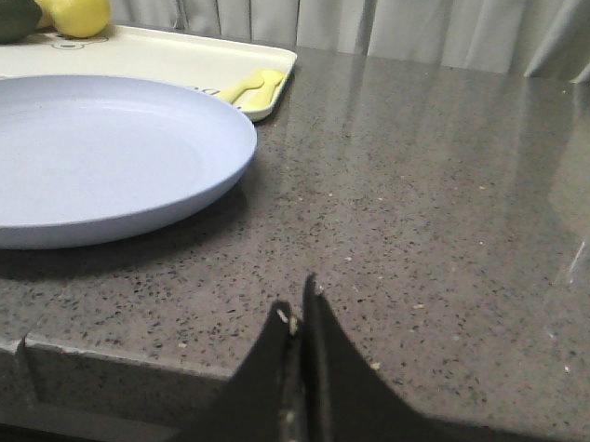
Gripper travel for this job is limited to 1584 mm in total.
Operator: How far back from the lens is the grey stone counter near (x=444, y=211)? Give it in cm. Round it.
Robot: 31 cm
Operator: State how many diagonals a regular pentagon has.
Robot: A regular pentagon has five diagonals.
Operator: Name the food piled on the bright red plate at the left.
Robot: The plate is pale blue and looks empty.
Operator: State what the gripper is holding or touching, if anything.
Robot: The gripper doesn't appear to be holding anything.
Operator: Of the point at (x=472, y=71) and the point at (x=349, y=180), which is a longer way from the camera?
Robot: the point at (x=472, y=71)
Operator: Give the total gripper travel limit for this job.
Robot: The total gripper travel limit is 1584 mm.
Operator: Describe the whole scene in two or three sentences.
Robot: A speckled grey-brown stone counter fills most of the view, with a pale bluish plate at the left. Behind the plate is a cream tray with yellow utensil-like items on it and yellow and dark green rounded objects at its far left. Dark gripper fingers reach in from the bottom, and a pale, vertically ridged surface is in the background.
